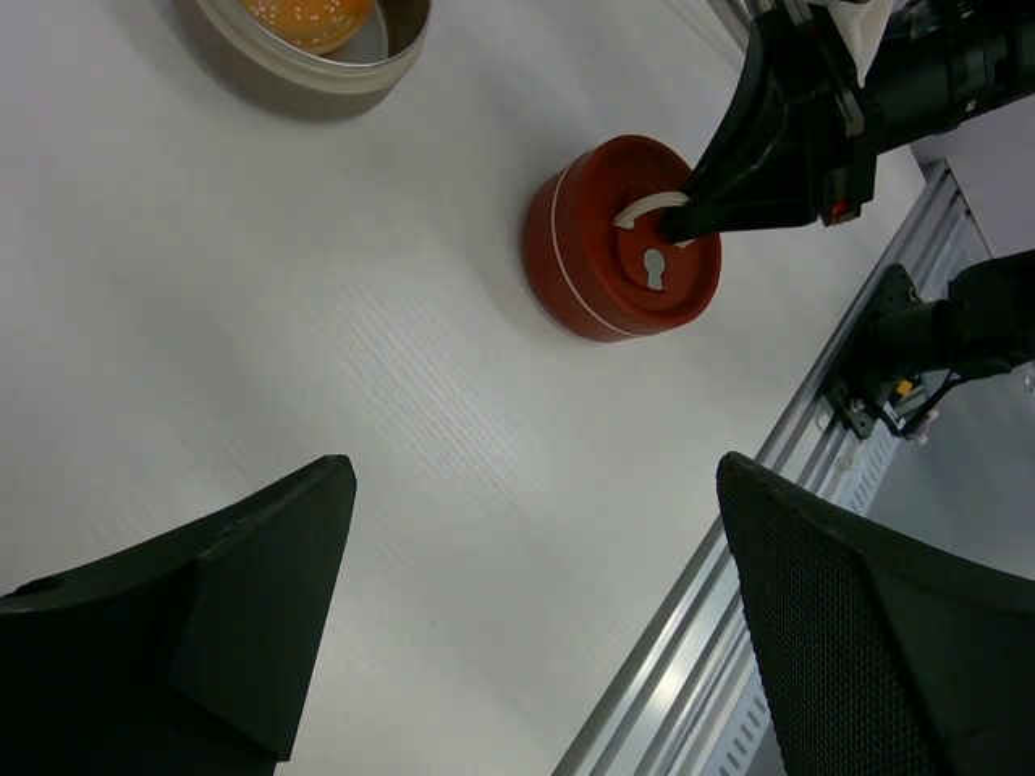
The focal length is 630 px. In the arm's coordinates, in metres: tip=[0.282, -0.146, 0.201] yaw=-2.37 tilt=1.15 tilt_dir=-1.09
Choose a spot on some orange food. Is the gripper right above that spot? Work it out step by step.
Orange food: pixel (314, 25)
Where the gripper would land: (328, 490)
Gap right in the image ≈ -0.032 m
Gap up in the image ≈ 0.211 m
Image right, in the arm's axes = (cos(yaw), sin(yaw)) = (cos(-2.37), sin(-2.37)) = (-0.717, -0.697)
Image up, in the arm's axes = (-sin(yaw), cos(yaw)) = (0.697, -0.717)
Move = gap right × image right + gap up × image up = -0.032 × (-0.717, -0.697) + 0.211 × (0.697, -0.717) = (0.170, -0.129) m
New position = tip + move = (0.282, -0.146) + (0.170, -0.129) = (0.452, -0.275) m
Distance to move = √(0.170² + (-0.129)²) = 0.213 m
Lined up (within 0.02 m)? 0.213 ≥ 0.02, so no
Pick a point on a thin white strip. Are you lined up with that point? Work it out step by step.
Thin white strip: pixel (558, 257)
Where the gripper would land: (328, 490)
Gap right in the image ≈ 0.111 m
Gap up in the image ≈ 0.132 m
Image right, in the arm's axes = (cos(yaw), sin(yaw)) = (cos(-2.37), sin(-2.37)) = (-0.717, -0.697)
Image up, in the arm's axes = (-sin(yaw), cos(yaw)) = (0.697, -0.717)
Move = gap right × image right + gap up × image up = 0.111 × (-0.717, -0.697) + 0.132 × (0.697, -0.717) = (0.012, -0.172) m
New position = tip + move = (0.282, -0.146) + (0.012, -0.172) = (0.294, -0.318) m
Distance to move = √(0.012² + (-0.172)²) = 0.172 m
Lined up (within 0.02 m)? 0.172 ≥ 0.02, so no
